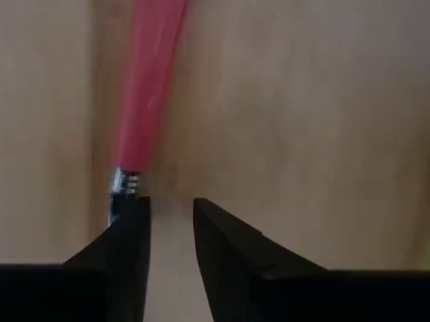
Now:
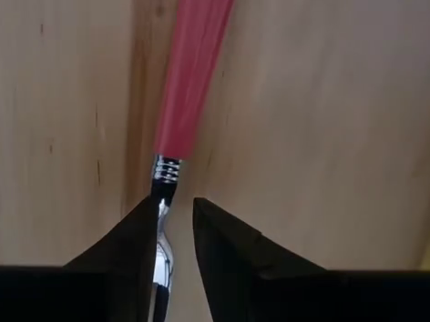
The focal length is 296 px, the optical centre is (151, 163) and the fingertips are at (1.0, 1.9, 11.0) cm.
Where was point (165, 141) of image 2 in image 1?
[123, 153]
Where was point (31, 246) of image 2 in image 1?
out of view
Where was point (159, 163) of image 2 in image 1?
[118, 175]
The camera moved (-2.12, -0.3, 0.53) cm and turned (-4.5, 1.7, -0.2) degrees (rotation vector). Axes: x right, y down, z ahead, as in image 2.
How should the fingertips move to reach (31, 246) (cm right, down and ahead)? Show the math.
In image 1: out of view, so can't triangulate
Estimated depth ≈ 11.4 cm
Right of the camera = (x - centre x) * depth / focal length = (31 - 151) * 11.4 / 296 = -4.6 cm
Down from the camera = (y - centre y) * depth / focal length = (246 - 163) * 11.4 / 296 = 3.2 cm
Offset = (right, down, depth) - fingertips = (-4.6, 3.2, 11.4) - (1.0, 1.9, 11.0) = (-5.6, 1.3, 0.4) cm
Between the fingers? no
